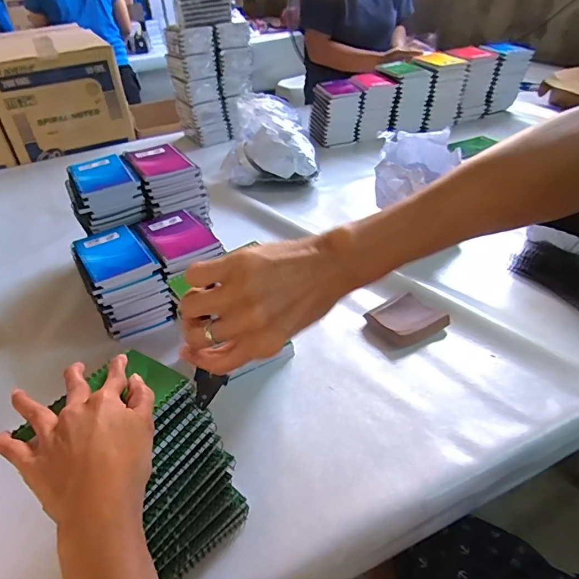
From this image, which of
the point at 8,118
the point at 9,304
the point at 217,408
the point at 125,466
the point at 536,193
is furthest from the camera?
the point at 8,118

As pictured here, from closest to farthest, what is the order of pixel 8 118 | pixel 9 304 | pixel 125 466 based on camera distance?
pixel 125 466 < pixel 9 304 < pixel 8 118

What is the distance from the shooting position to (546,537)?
121.7cm

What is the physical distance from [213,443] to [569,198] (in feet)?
1.100

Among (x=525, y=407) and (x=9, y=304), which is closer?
(x=525, y=407)

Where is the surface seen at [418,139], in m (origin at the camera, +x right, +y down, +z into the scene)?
(0.237, -0.279, 0.836)

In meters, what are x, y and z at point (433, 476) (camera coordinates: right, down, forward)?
(0.144, 0.192, 0.429)

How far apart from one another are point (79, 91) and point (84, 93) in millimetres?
14

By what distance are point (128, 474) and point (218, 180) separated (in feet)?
2.921

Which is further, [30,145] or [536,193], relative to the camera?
[30,145]

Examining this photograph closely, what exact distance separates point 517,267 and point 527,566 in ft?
1.424

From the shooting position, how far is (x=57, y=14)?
2.081 m

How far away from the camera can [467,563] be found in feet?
1.675

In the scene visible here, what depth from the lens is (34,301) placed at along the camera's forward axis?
0.651 meters

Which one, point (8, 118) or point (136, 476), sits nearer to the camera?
point (136, 476)

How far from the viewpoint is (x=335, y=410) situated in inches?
19.68

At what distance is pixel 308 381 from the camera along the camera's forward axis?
0.539 metres

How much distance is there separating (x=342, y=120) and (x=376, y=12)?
2.192ft

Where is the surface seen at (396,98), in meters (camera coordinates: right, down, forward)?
(0.286, -0.517, 1.221)

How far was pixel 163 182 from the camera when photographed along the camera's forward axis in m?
0.666

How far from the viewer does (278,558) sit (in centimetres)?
36.6

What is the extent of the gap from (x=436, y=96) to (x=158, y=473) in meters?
1.246

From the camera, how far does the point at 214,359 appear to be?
29.7 centimetres
